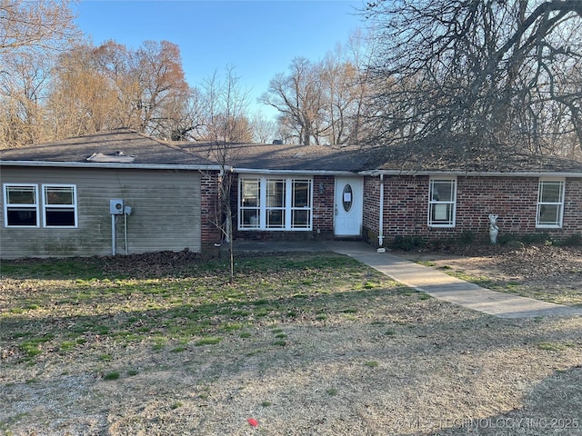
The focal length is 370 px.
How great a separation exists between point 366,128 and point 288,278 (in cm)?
396

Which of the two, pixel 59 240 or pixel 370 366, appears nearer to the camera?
pixel 370 366

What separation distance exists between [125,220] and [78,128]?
16.8m

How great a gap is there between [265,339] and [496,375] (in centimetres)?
259

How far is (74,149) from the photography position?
35.7ft

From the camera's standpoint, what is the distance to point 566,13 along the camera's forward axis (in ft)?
23.8

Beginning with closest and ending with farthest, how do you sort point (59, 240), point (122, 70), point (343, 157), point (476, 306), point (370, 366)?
point (370, 366) → point (476, 306) → point (59, 240) → point (343, 157) → point (122, 70)

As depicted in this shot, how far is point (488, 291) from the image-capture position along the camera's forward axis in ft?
23.5

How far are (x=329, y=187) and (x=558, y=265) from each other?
711 centimetres

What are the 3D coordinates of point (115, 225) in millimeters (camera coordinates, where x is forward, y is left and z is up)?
(10461, 4912, -216)

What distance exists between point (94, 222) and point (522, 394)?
34.3 feet

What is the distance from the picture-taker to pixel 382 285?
294 inches

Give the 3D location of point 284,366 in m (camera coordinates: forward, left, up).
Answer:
(3.97, 0.07, -1.57)

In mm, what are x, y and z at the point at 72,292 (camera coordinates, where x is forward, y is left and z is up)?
(7148, 4172, -1431)

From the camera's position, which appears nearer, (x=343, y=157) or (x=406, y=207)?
(x=406, y=207)

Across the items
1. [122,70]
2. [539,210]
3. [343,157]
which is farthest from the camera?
[122,70]

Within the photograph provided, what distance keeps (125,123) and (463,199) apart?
2424cm

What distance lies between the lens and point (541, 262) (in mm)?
9773

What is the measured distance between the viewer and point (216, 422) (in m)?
2.96

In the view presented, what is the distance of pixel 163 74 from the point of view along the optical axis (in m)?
33.1

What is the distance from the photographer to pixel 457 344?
14.8 ft

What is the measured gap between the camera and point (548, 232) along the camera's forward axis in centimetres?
1248

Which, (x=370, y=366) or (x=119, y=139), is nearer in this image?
(x=370, y=366)
